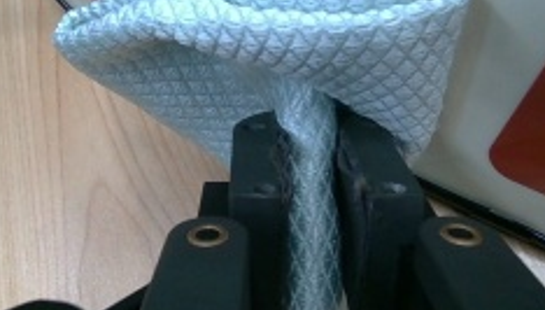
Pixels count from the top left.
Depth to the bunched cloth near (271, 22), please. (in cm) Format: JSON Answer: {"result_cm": 7.8}
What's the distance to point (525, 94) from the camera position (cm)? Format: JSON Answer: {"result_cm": 7.8}
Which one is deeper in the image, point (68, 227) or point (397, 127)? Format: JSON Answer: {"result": "point (68, 227)"}
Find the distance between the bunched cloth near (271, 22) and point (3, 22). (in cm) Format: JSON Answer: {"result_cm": 14.2}
